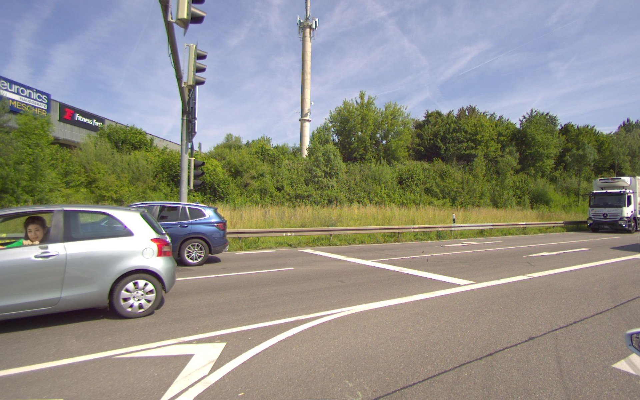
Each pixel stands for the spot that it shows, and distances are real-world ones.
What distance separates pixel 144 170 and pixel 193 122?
17.3 m

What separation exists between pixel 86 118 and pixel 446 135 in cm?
4899

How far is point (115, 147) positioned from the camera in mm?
28380

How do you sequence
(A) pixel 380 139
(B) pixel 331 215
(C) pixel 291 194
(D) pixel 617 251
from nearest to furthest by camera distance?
1. (D) pixel 617 251
2. (B) pixel 331 215
3. (C) pixel 291 194
4. (A) pixel 380 139

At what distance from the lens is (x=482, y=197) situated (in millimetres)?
41458

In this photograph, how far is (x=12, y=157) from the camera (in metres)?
19.6

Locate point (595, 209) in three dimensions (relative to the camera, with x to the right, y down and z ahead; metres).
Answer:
(20.33, 0.52, 24.48)

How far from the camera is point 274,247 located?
12551mm

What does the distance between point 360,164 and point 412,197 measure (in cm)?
821

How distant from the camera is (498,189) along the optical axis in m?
41.4

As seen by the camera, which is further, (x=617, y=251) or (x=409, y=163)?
(x=409, y=163)

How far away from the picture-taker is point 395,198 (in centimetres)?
3657

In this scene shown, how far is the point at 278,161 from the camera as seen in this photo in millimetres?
34007

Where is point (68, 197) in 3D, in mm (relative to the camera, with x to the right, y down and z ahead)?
(-17651, -299, 22770)

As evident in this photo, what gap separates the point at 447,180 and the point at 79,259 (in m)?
40.5

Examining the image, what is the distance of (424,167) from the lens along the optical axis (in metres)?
40.2

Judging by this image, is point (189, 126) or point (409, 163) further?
point (409, 163)

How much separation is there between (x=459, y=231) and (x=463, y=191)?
24.0 metres

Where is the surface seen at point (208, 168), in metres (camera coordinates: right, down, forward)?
(-9.69, -2.74, 27.90)

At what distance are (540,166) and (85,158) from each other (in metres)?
54.2

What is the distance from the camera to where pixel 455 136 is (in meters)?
46.1

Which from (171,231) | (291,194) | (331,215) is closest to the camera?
(171,231)

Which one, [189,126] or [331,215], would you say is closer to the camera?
[189,126]
